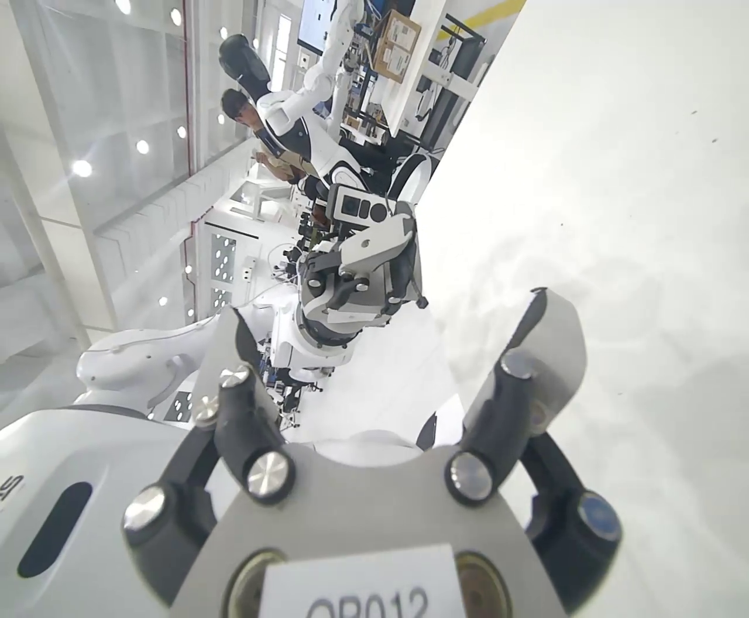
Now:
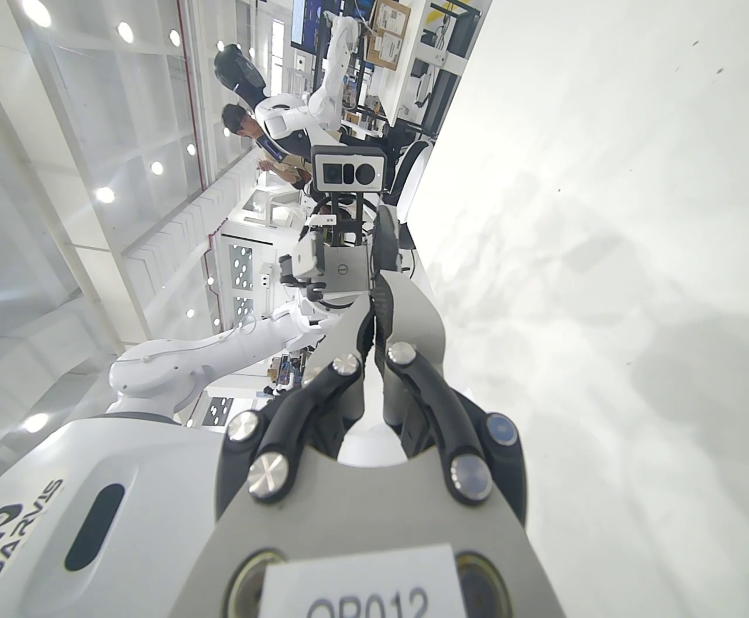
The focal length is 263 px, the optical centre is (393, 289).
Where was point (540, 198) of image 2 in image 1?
[546, 226]
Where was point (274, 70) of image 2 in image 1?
[276, 64]
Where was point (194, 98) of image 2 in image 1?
[190, 80]
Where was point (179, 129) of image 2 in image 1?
[171, 109]
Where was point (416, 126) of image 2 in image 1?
[415, 139]
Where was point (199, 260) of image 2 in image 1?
[178, 246]
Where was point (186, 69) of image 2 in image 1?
[185, 50]
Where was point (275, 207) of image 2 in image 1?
[264, 201]
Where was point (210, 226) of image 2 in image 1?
[193, 212]
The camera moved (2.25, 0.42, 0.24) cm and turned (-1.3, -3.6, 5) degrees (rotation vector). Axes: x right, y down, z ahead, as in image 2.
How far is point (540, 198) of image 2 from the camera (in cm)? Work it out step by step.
In image 1: (546, 226)
Lens distortion: small
With the camera's turn undone = (546, 226) rotated by (1.3, 3.6, -5) degrees = (563, 203)
Shift in x = 563 - 540 = 23 px
Pixels from centre = 563 - 393 = 170 px
Depth = (focal length × move right - pixels from centre × move ahead) / shift = (263 × 2.25 - 170 × 0.24) / 23 = (591.75 - 40.8) / 23 = 550.95 / 23 = 24.0 cm
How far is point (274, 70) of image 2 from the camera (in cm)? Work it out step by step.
In image 1: (276, 64)
Lens distortion: small
With the camera's turn undone = (276, 64) rotated by (1.3, 3.6, -5) degrees = (274, 70)
Shift in x = 274 - 274 = 0 px, too small to triangulate
Depth ≈ 425.0 cm
